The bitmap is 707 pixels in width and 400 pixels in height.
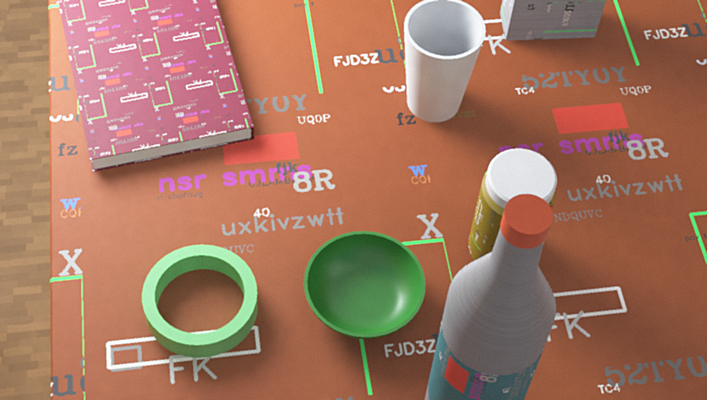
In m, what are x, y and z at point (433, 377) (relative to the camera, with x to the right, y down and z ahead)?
(0.061, 0.136, 0.919)

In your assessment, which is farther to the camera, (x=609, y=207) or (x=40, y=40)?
(x=40, y=40)

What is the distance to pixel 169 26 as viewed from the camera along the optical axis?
1.180m

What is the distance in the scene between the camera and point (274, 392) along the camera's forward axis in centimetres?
98.9

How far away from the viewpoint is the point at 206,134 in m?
1.108

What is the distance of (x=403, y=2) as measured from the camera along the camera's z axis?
1236 mm

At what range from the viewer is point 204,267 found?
3.444 ft

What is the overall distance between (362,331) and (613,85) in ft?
1.240

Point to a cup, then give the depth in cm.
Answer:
[436,73], 107.9 cm

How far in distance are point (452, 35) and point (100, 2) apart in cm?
35.5

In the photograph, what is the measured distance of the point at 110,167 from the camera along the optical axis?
1106 mm

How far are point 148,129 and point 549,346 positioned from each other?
41.4 centimetres

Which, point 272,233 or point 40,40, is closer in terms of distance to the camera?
point 272,233

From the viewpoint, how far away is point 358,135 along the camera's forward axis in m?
1.139

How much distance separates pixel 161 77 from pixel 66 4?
13.7 cm

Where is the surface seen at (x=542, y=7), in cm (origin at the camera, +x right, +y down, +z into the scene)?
(18.6, -19.0, 117.4)

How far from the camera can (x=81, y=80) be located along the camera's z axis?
3.733ft
